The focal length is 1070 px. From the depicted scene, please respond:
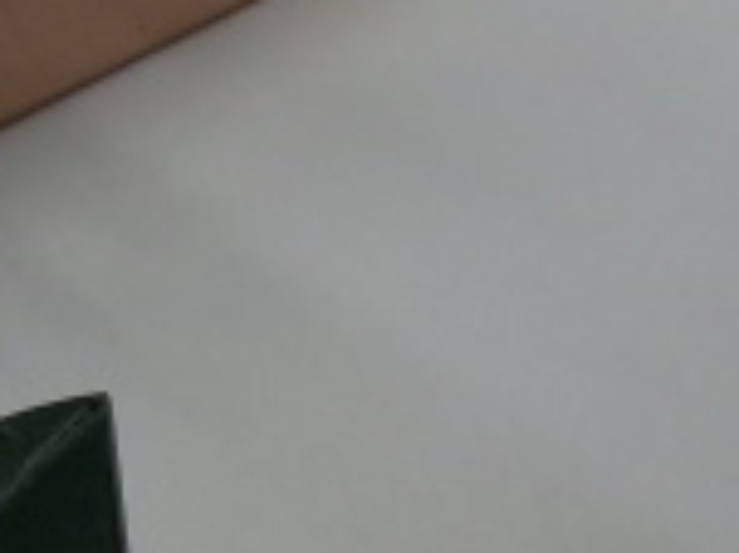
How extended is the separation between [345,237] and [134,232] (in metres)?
0.066

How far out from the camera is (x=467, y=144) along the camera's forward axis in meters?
0.331

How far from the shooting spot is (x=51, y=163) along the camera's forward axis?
36.6cm

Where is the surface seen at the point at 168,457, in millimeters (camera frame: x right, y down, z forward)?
(-48, 44, 262)

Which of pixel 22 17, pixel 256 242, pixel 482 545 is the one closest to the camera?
pixel 482 545

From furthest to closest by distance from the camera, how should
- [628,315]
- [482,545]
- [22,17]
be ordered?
1. [22,17]
2. [628,315]
3. [482,545]

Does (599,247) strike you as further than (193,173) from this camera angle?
No

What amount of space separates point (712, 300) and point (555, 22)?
144mm

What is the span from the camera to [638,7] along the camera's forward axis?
368 millimetres

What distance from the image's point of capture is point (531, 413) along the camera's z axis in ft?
0.819

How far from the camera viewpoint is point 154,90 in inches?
15.27

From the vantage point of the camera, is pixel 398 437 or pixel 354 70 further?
pixel 354 70

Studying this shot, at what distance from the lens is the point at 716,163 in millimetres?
302

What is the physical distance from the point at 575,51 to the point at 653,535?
18.9 cm

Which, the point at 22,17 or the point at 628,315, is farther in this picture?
the point at 22,17

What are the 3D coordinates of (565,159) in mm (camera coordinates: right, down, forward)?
(59, -35, 316)

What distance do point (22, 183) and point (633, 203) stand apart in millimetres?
196

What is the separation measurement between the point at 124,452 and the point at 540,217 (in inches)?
5.03

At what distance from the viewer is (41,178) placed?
361 mm

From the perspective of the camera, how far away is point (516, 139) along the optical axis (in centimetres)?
32.7

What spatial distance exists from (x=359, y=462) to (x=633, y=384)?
0.223ft

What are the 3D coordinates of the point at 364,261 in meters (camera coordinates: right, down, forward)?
(0.000, -0.004, 0.300)

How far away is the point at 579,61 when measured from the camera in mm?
351
